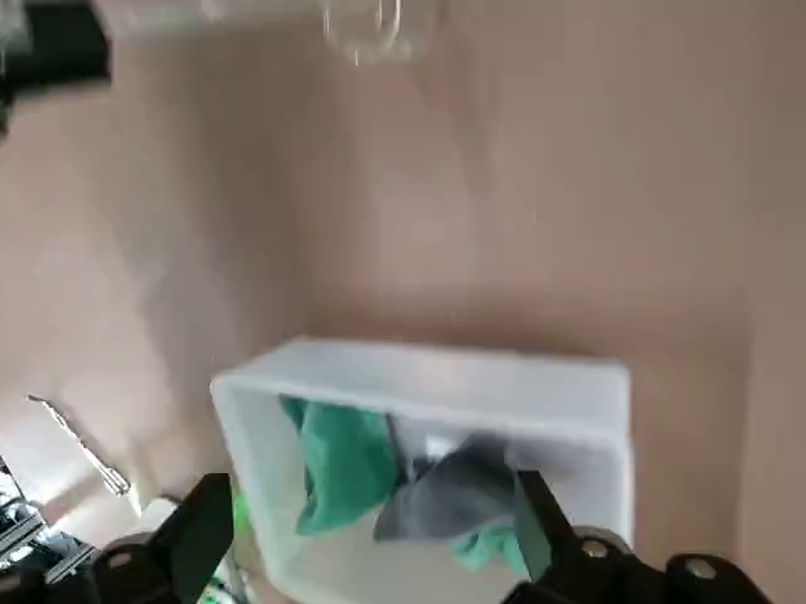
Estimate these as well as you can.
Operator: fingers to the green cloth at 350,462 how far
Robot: 30.7 cm
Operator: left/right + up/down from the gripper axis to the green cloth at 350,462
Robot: 4.2 cm left, then 12.4 cm down
